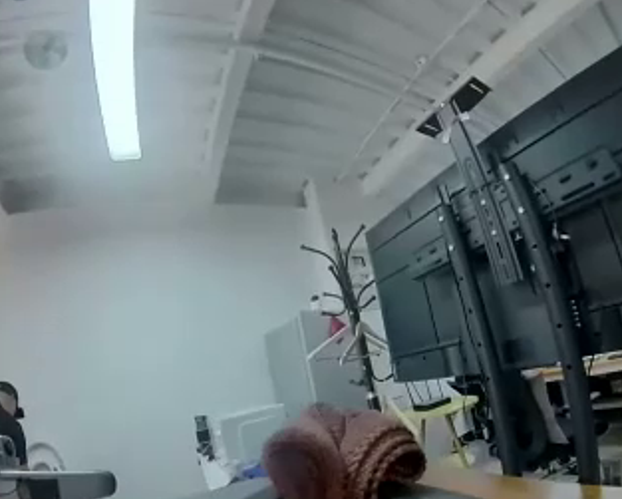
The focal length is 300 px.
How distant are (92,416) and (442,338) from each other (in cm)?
212.4

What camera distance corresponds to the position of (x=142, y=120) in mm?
1896

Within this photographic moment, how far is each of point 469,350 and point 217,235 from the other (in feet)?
7.188

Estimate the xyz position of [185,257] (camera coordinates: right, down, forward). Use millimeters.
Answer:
(-987, 34, 2327)

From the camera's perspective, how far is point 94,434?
1464mm

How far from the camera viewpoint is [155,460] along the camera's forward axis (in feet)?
4.962

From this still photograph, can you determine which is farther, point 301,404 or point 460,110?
point 301,404

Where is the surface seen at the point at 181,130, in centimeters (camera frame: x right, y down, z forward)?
(-89.3, -86.0, 207.1)

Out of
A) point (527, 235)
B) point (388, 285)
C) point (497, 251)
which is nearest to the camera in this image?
point (527, 235)

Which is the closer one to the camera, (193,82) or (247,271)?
(193,82)

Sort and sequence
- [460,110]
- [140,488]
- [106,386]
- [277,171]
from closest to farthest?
[460,110]
[140,488]
[106,386]
[277,171]

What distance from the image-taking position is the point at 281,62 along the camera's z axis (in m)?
1.813

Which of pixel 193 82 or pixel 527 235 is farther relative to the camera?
pixel 193 82

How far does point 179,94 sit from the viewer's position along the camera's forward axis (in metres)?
1.818

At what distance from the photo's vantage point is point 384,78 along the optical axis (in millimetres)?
1967

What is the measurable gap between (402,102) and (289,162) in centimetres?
104.2

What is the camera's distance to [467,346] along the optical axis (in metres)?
0.795

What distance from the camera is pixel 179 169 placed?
2.409m

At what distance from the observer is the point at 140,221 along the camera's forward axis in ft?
7.676

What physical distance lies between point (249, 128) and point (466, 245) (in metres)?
1.933

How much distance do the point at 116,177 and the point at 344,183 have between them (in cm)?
205.3

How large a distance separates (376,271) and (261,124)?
1544mm

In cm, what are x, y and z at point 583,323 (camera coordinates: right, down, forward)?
(63.3, 13.2, 52.4)
